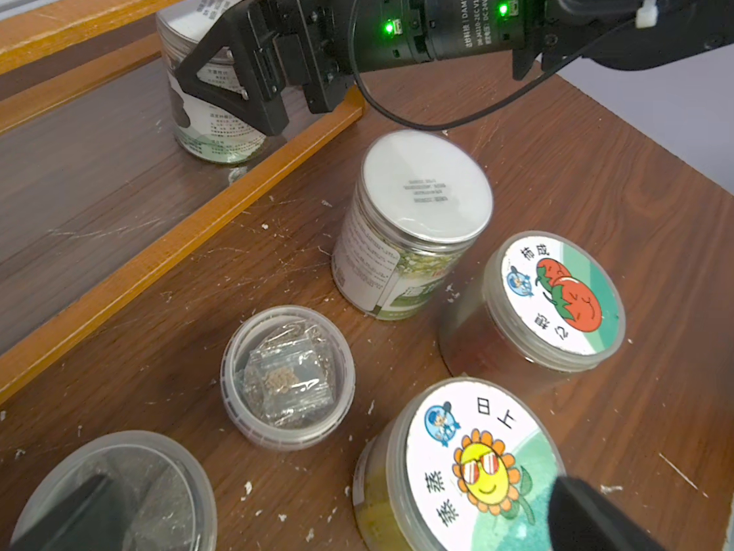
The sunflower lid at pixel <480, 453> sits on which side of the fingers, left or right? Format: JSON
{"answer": "right"}
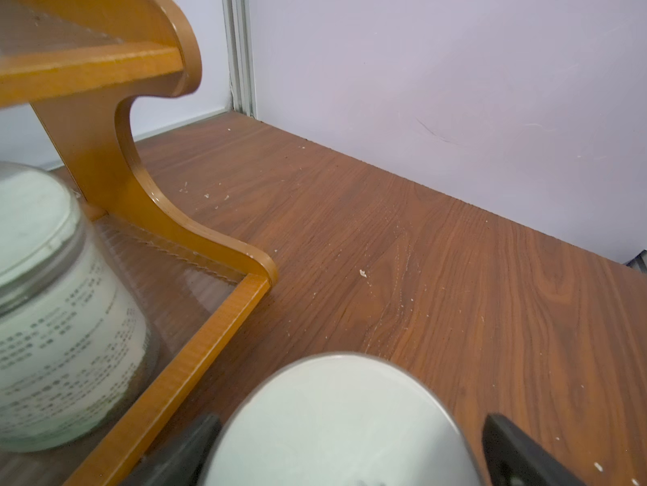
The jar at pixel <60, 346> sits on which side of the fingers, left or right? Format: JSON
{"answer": "left"}
